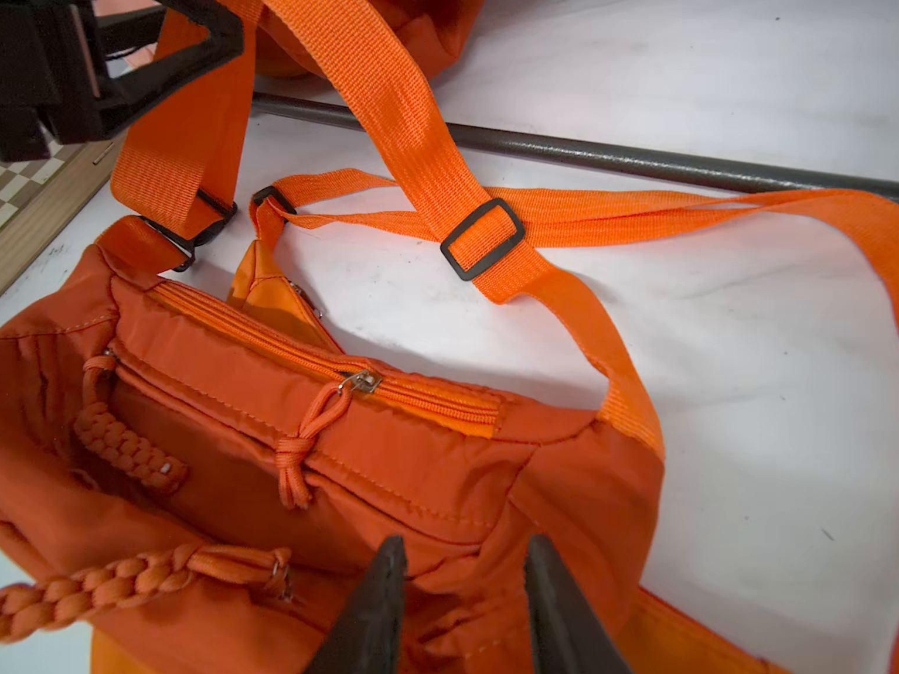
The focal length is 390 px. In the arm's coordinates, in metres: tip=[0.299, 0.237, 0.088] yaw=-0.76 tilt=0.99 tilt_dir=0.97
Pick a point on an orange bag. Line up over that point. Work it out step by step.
Orange bag: at (169, 445)
Spot straight below the gripper: (498, 564)
Offset right in the image ≈ -0.157 m
Offset up in the image ≈ 0.046 m
Image right, in the arm's axes = (cos(yaw), sin(yaw)) = (cos(-0.76), sin(-0.76)) = (0.725, -0.689)
Image up, in the arm's axes = (-sin(yaw), cos(yaw)) = (0.689, 0.725)
Move = offset right × image right + offset up × image up = -0.157 × (0.725, -0.689) + 0.046 × (0.689, 0.725) = (-0.082, 0.142) m
New position = tip + move = (0.299, 0.237) + (-0.082, 0.142) = (0.217, 0.379) m
Length of the move = √((-0.082)² + 0.142²) = 0.164 m
Lined up already (within 0.02 m)? 0.164 ≥ 0.02, so no
